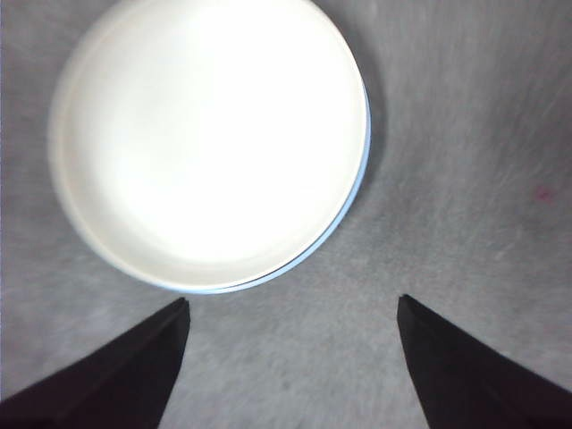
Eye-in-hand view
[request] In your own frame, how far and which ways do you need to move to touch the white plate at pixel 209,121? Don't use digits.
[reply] Left two inches, up one inch, forward seven inches
